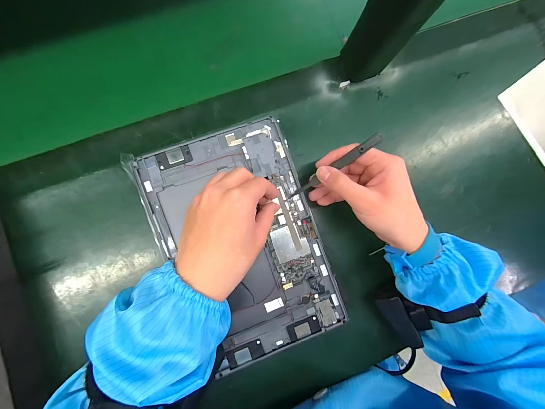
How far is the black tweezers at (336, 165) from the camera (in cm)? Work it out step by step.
Edges: (288, 197), (382, 136)
Actual size across the view ≈ 11.9 cm
Size in pixels = √((382 − 288)² + (197 − 136)²) = 112 px
Focal length ≈ 250 px
Depth = focal length × actual size ÷ size in pixels = 250 × 11.9 ÷ 112 = 26.6 cm
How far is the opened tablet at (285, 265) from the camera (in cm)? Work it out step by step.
Edges: (201, 137), (277, 350)
Actual size across the view ≈ 25.6 cm
Size in pixels = √((277 − 201)² + (350 − 137)²) = 226 px
Depth = focal length × actual size ÷ size in pixels = 250 × 25.6 ÷ 226 = 28.3 cm
